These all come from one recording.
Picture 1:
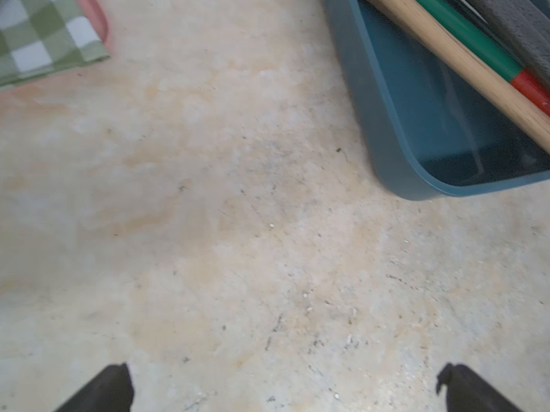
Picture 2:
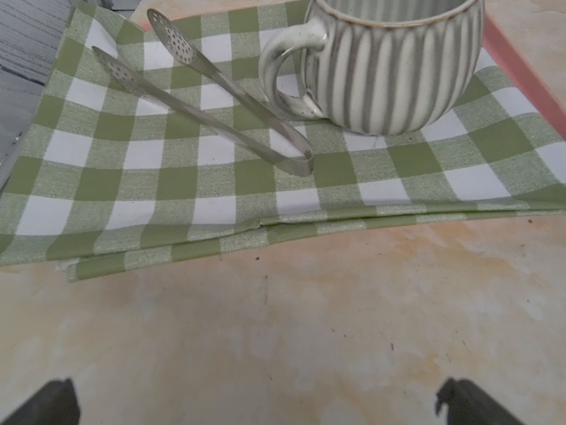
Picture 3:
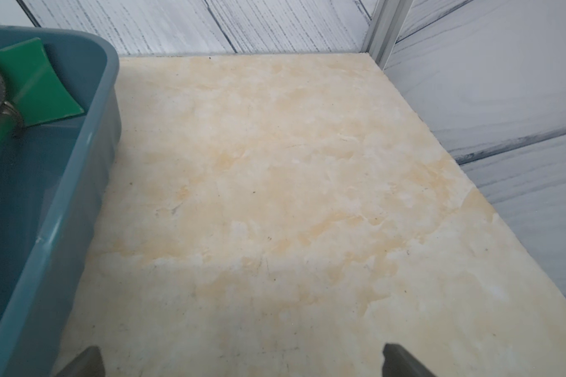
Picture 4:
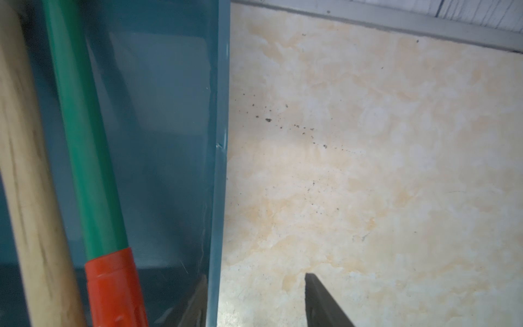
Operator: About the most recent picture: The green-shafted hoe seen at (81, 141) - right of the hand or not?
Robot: Nope.
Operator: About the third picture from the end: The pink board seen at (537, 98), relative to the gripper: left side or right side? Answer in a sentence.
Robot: The answer is right.
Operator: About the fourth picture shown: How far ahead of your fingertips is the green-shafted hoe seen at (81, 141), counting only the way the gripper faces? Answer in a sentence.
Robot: That'd be 5.4 centimeters.
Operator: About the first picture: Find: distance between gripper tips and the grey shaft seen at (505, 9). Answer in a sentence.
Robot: Distance is 35.7 centimeters.
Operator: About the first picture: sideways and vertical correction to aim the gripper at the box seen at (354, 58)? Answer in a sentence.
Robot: It needs 7.2 centimeters to the right and 5.4 centimeters up.
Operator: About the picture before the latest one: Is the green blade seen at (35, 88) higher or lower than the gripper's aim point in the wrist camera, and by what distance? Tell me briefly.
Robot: Roughly 5.2 centimeters up.
